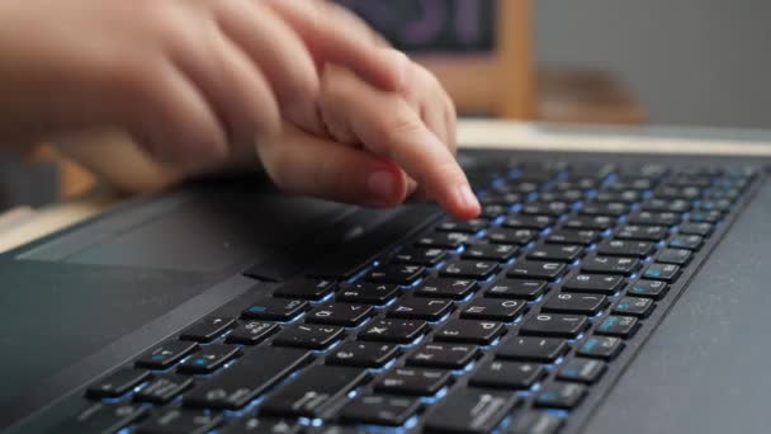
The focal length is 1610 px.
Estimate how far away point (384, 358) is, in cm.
35.7
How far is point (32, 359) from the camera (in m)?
0.371
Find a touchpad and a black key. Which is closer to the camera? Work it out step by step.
Touchpad: pixel (192, 234), depth ≈ 46.7 cm
Black key: pixel (246, 378), depth ≈ 35.1 cm
Depths: 35.1 < 46.7
Closer: black key
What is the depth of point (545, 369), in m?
0.348
